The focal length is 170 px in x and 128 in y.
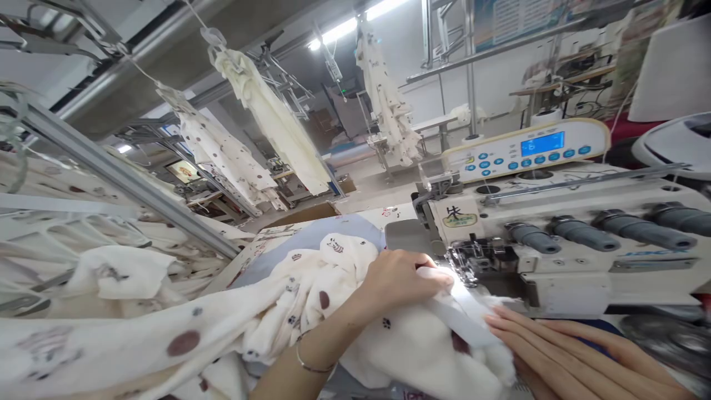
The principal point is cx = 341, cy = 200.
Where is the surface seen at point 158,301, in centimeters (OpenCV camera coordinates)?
(-32.7, 24.0, 31.3)

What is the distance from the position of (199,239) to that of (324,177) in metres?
0.797

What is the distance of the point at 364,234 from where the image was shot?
55.5cm

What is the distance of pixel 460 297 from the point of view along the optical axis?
20.4 cm

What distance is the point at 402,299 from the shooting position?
17.6 centimetres

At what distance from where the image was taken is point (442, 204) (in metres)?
0.201

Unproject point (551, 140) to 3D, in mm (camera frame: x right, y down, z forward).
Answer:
(262, -98, 215)

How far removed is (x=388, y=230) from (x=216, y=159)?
1350mm

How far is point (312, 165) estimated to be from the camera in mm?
1122

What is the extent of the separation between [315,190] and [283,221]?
437 millimetres

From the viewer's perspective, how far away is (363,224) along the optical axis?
63.4cm

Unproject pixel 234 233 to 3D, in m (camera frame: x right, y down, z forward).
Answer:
(-0.544, 0.223, 0.900)

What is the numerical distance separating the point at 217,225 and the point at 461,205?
3.235 ft

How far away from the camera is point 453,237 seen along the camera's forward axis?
0.210 metres

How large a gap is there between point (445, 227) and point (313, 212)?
46.41 inches

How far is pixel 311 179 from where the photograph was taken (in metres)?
1.161

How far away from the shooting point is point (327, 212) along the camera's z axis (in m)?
1.316
